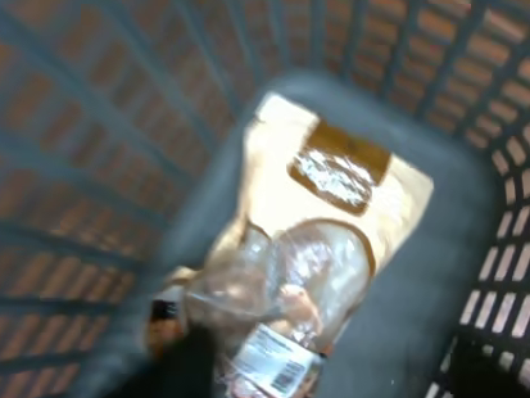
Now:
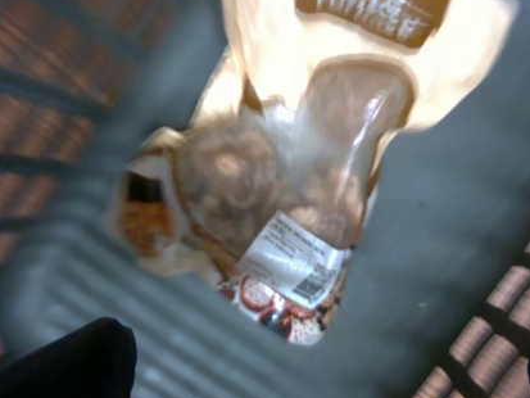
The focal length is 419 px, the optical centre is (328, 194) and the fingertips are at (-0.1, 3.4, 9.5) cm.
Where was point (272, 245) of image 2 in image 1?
[255, 349]
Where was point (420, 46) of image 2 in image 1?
[363, 212]
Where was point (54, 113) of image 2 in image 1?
[112, 269]
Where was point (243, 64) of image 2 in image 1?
[247, 219]
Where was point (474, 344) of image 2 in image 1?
out of view
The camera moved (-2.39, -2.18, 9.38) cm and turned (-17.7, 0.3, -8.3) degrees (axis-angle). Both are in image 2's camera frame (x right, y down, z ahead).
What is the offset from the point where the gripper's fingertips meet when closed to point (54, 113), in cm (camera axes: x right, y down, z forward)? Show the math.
In image 1: (112, 269)
Lens distortion: small
Without the rotation = (112, 269) rotated by (17.7, -0.3, 8.3) degrees = (109, 106)
Shift in x = 109 - 54 = 55 px
Pixels from centre = 109 - 328 = -219 px
Depth = (focal length · move right - pixels from centre · move ahead) / shift = (419 · (-2.39) - (-219) · 9.38) / 55 = (-1001.41 - (-2054.22)) / 55 = 1052.81 / 55 = 19.1 cm
Right of the camera ≈ -12.7 cm
Down from the camera ≈ -3.8 cm
Offset = (right, down, depth) - fingertips = (-12.7, -3.8, 19.1) - (-0.1, 3.4, 9.5) = (-12.6, -7.2, 9.6) cm
Between the fingers? no
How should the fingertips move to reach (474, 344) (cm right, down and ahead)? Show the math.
In image 1: out of view, so can't triangulate
Depth by eye ≈ 22.2 cm
Right of the camera = (x - centre x) · depth / focal length = (474 - 328) · 22.2 / 419 = 7.7 cm
Down from the camera = (y - centre y) · depth / focal length = (344 - 194) · 22.2 / 419 = 7.9 cm
Offset = (right, down, depth) - fingertips = (7.7, 7.9, 22.2) - (-0.1, 3.4, 9.5) = (7.8, 4.5, 12.7) cm
Between the fingers? no
